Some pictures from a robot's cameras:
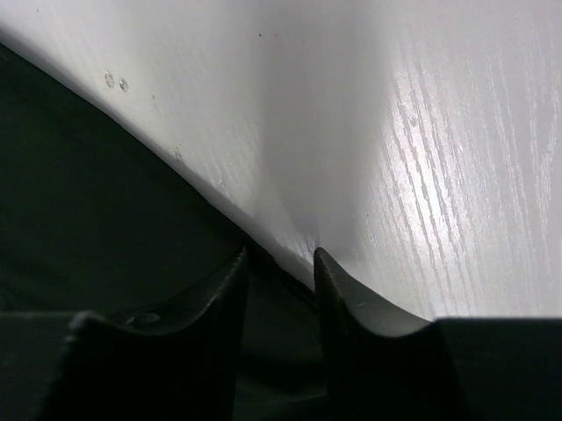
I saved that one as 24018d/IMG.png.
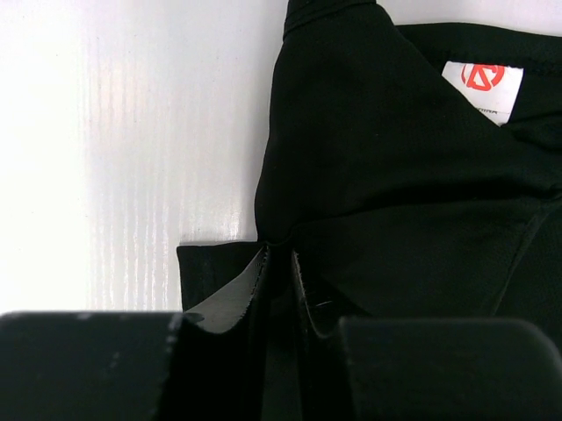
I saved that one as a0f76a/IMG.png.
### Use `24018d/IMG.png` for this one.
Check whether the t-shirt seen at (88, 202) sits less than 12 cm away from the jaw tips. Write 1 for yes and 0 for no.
1

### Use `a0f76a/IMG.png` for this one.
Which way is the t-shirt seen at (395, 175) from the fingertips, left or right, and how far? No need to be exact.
Something like 4 cm to the right.

